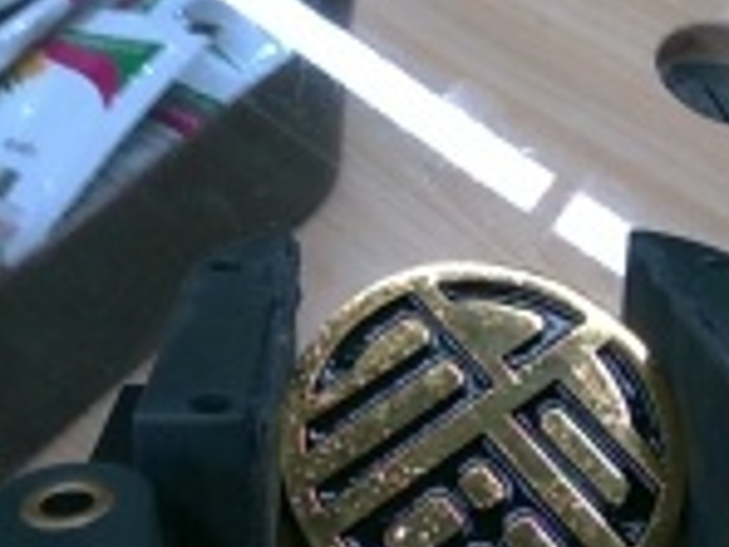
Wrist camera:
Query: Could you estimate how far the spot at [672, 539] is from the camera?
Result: The camera is 8.3 cm from the spot at [672, 539].
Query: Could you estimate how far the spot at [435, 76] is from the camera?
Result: The camera is 33.2 cm from the spot at [435, 76].
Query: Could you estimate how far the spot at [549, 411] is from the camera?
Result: The camera is 8.8 cm from the spot at [549, 411].
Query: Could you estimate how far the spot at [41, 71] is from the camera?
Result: The camera is 26.1 cm from the spot at [41, 71].
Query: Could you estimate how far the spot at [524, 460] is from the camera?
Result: The camera is 8.6 cm from the spot at [524, 460].
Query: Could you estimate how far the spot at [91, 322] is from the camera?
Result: The camera is 23.3 cm from the spot at [91, 322].
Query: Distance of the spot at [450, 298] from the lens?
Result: Its depth is about 9.4 cm.
